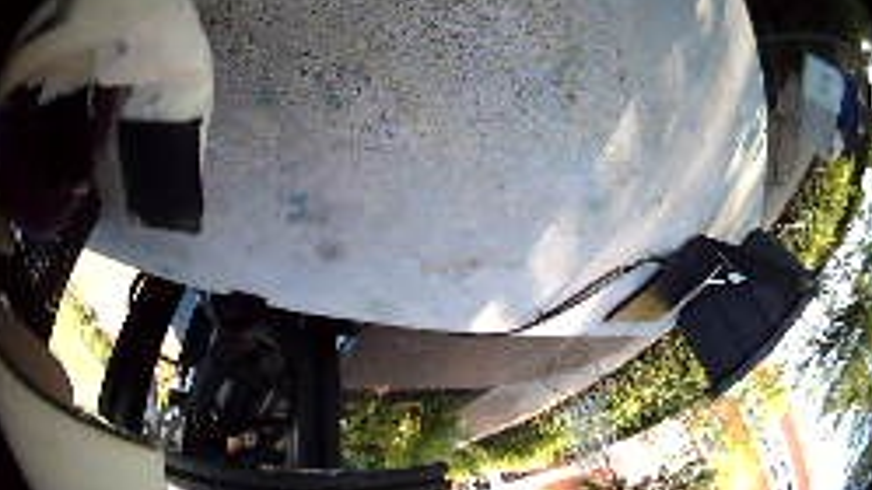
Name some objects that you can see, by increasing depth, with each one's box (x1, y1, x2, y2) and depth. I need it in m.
1. green tree: [343, 392, 466, 469], 1.666 m
2. green tree: [592, 329, 707, 438], 2.935 m
3. green tree: [459, 413, 574, 472], 3.940 m

